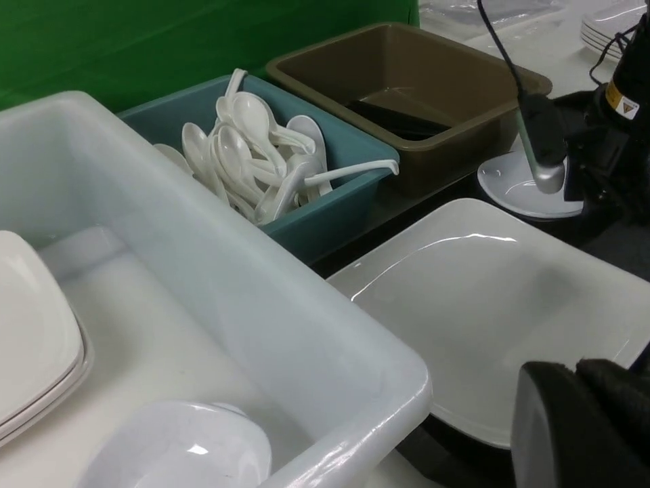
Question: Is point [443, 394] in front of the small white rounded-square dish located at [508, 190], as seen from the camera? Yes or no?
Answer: Yes

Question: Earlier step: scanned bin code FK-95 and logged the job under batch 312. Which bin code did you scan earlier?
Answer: Bin code FK-95

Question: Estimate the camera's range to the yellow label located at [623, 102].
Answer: About 19.0 inches

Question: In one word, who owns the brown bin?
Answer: Unknown

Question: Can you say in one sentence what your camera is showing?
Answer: I see white dishes in and around a large white tub, a teal bin full of white spoons, and a brown bin beside it, with a green backdrop behind.

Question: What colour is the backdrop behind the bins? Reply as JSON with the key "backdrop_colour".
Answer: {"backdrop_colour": "green"}

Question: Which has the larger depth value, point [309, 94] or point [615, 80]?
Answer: Point [309, 94]

